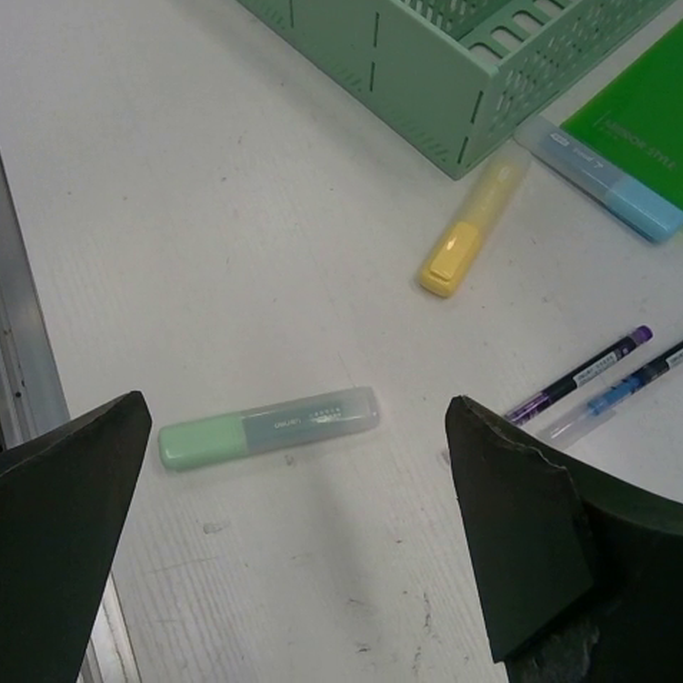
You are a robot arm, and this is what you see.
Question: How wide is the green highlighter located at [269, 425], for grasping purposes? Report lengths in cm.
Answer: 2.5cm wide.

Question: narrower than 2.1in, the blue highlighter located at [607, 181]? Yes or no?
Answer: Yes

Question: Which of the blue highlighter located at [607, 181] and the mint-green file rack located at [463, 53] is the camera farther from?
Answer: Probably the blue highlighter.

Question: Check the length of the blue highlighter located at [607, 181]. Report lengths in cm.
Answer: 11.7cm, roughly.

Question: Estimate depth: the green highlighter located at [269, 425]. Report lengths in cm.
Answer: I'd say 30.1cm.

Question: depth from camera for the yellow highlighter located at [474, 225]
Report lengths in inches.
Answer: I'd say 13.4in.

